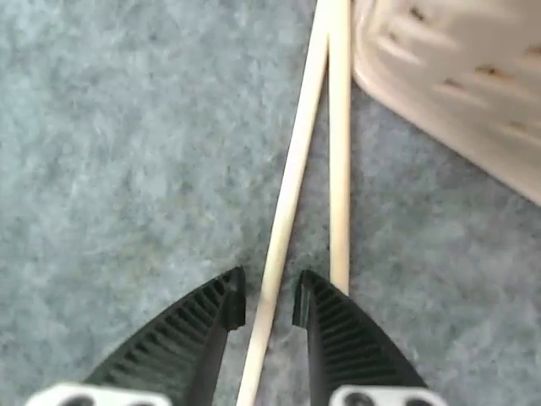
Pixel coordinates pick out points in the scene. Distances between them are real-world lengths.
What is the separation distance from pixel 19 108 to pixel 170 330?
9.9cm

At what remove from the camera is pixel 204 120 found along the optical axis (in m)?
0.129

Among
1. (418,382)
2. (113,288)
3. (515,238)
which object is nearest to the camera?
(418,382)

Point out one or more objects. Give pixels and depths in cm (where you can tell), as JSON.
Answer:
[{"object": "grey carpet", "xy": [128, 127], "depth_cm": 13.3}, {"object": "basket", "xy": [456, 85]}]

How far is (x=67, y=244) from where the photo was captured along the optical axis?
0.145 meters

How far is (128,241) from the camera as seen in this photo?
0.142 metres

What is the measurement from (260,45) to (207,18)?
19 millimetres

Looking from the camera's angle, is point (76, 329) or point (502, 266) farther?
point (76, 329)

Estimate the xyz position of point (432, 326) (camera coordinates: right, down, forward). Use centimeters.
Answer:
(5.7, 4.4, 13.3)

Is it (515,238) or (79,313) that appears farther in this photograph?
(79,313)

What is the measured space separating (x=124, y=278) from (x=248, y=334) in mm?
51

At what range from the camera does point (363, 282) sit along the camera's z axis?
5.22 inches

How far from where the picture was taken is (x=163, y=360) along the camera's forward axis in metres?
0.085

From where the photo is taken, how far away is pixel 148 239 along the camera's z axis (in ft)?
0.461

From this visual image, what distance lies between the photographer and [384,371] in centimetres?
8.3

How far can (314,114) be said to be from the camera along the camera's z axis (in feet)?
0.404

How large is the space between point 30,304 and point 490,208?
0.171 metres

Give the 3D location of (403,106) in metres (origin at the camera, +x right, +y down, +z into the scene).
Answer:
(0.042, -0.028, 0.117)
